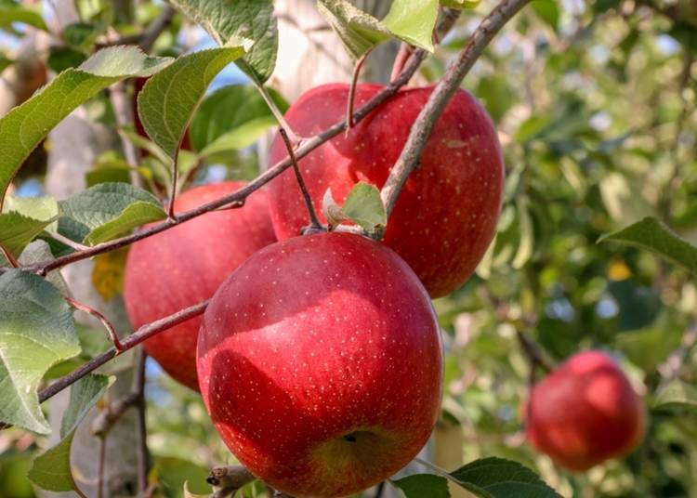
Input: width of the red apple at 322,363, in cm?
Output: 8.1 cm
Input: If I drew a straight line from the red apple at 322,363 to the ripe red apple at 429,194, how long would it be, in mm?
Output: 99 mm
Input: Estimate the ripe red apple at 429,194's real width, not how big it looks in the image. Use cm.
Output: 8.4 cm
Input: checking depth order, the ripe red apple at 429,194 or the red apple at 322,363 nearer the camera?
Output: the red apple
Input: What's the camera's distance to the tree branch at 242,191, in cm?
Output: 45.3 cm
